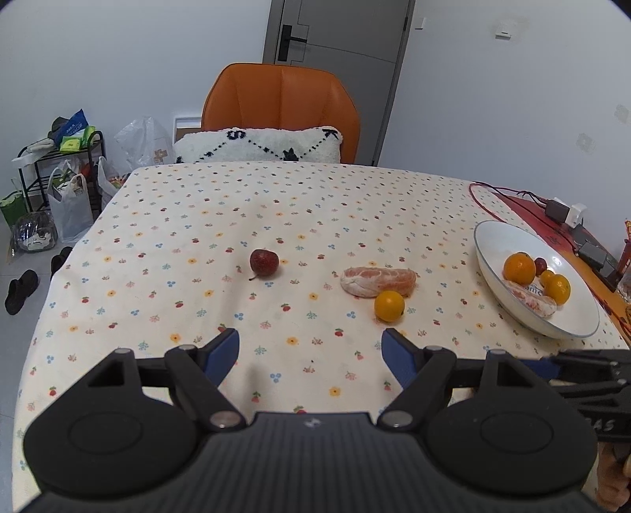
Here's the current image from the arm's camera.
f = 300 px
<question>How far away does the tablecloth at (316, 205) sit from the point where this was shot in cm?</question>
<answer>37.1</answer>
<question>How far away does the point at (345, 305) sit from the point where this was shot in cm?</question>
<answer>24.5</answer>
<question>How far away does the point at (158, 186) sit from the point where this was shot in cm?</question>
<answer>36.3</answer>
